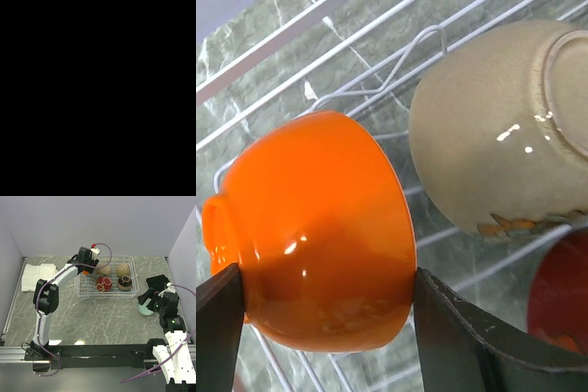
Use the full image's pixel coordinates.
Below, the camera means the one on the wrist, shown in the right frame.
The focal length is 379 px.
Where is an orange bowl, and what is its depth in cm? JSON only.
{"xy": [316, 233], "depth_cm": 13.2}
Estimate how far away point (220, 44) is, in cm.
30.4
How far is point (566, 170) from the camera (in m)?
0.153
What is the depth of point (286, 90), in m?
0.293
